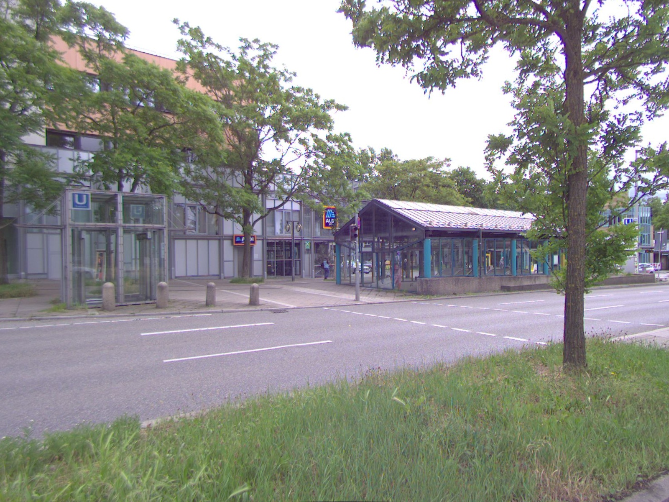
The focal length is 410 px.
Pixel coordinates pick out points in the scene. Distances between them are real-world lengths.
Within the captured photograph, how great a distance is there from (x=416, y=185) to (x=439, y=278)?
574 inches

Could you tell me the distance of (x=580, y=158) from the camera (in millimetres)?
4806

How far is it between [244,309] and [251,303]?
1.07 metres

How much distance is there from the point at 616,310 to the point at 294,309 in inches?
371

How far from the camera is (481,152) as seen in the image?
508 centimetres

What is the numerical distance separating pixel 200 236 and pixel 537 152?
27.4 m

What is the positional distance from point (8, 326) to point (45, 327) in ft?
3.26

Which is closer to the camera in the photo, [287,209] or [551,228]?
[551,228]

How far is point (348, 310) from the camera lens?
12.3m

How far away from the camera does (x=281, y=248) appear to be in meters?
32.5

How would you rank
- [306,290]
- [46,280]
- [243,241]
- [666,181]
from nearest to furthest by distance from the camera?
[666,181] → [306,290] → [46,280] → [243,241]

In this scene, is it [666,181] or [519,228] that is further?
[519,228]

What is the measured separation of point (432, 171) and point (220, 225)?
1684 centimetres

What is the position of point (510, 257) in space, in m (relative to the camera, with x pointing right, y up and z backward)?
(9.86, -0.32, -22.72)

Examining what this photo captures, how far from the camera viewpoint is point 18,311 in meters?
11.6

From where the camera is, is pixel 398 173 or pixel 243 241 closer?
pixel 243 241

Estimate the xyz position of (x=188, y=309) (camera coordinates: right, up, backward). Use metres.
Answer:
(-4.45, -1.71, -12.69)

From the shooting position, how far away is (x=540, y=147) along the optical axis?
4077 mm

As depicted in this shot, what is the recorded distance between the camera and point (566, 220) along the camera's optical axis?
4.25 m

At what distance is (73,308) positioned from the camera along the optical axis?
1196 cm

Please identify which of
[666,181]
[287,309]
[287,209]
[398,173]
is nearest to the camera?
[666,181]

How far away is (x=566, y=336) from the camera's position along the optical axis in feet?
24.5

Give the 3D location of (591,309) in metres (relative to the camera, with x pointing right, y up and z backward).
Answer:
(7.56, -1.65, -11.83)
